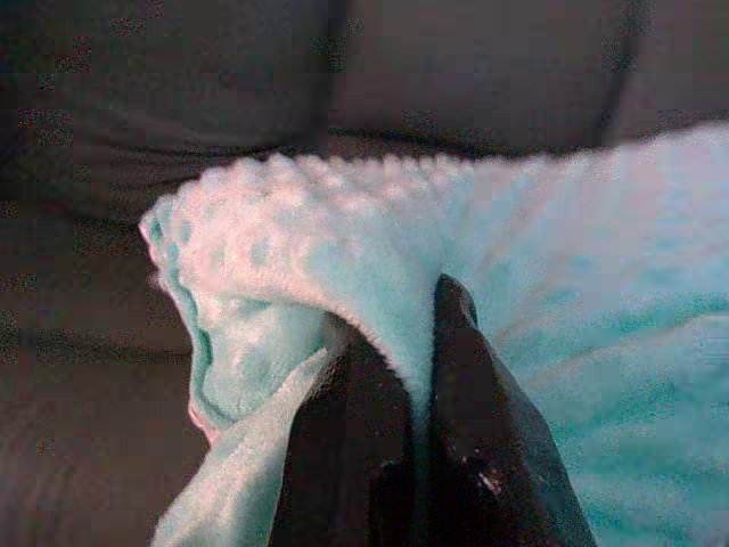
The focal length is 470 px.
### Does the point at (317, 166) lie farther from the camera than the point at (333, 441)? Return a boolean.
True

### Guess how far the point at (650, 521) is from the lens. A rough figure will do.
Roughly 84 mm.

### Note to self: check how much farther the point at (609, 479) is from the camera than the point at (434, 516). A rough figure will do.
Roughly 25 mm.

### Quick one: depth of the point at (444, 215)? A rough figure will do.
Roughly 127 mm.

